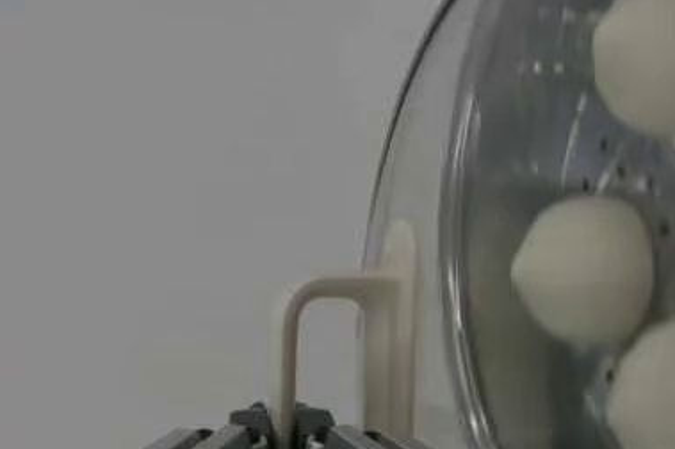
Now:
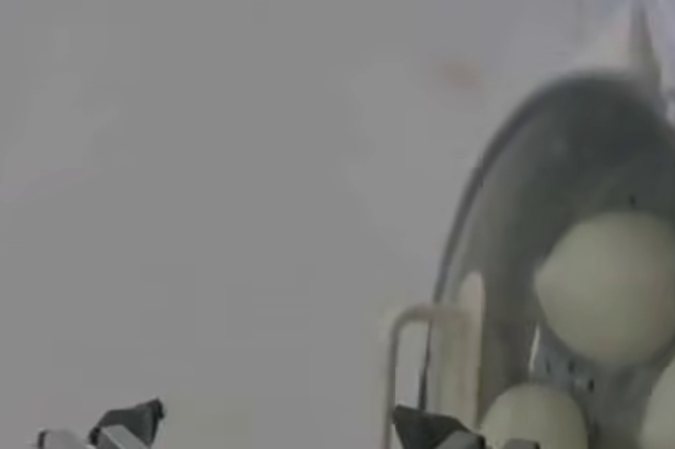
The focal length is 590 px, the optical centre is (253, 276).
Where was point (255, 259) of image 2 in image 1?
[188, 151]
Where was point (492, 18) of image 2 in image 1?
out of view
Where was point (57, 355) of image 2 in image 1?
out of view
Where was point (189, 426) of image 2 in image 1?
[153, 363]
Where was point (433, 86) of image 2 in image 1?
out of view
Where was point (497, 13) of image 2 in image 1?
out of view
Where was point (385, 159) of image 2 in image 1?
[319, 1]
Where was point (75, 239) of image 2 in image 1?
out of view
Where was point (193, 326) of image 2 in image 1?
[131, 247]
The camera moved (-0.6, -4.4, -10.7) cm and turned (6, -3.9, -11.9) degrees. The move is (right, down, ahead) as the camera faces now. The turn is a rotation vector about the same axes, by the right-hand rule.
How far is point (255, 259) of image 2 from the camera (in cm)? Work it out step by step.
Match in image 1: (188, 151)
Lens distortion: small
Without the rotation = (188, 151) rotated by (-6, 3.9, 11.9) degrees = (249, 208)
Shift in y = 208 − 259 = -51 px
Pixels from centre = 208 − 276 = -68 px
Depth = (focal length × move down − pixels from centre × move ahead) / shift = (590 × (-4.4) − (-68) × (-10.7)) / (-51) = (-2596 − 727.6) / (-51) = -3323.6 / (-51) = 65.2 cm
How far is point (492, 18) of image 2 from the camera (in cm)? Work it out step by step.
Match in image 1: out of view, so can't triangulate
Depth ≈ 73.2 cm
